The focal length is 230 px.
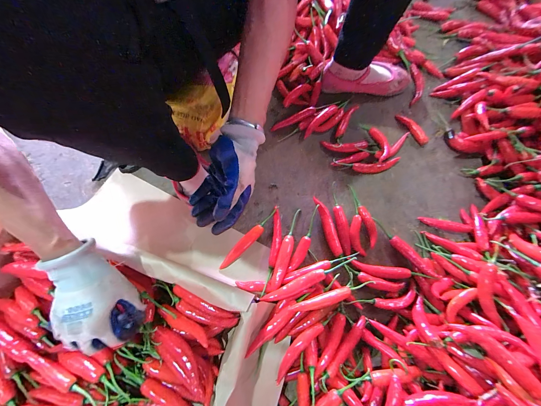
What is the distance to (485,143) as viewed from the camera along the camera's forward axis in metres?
0.497

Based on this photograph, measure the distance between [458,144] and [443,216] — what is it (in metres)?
0.175

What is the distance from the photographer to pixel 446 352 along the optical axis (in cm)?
37.9

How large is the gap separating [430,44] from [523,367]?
76.2cm

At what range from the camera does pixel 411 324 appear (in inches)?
17.05

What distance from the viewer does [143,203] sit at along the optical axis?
0.524 metres

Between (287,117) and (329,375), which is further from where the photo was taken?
(287,117)

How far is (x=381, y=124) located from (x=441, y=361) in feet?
1.627

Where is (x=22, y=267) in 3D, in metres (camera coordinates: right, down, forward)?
(-0.414, 0.108, 0.379)

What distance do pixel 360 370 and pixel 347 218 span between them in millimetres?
290

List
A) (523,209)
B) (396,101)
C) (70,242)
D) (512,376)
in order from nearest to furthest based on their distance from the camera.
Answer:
(70,242), (512,376), (523,209), (396,101)

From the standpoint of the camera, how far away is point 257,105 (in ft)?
1.049

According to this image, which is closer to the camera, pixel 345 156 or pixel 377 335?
pixel 377 335

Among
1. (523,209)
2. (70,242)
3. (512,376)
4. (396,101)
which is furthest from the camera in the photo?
(396,101)

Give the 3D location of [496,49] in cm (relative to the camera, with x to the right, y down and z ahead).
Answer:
(56.5, -38.3, 56.7)

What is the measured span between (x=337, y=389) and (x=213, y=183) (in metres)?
0.400

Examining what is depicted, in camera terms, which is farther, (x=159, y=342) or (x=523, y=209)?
(x=523, y=209)

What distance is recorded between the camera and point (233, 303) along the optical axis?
1.114ft

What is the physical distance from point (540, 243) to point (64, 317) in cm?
72.8

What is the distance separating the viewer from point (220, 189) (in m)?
0.373

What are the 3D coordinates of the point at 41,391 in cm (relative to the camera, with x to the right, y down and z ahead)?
(-35.7, 29.5, 35.5)

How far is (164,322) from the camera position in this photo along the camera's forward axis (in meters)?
0.390

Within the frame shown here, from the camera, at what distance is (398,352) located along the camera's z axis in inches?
16.49
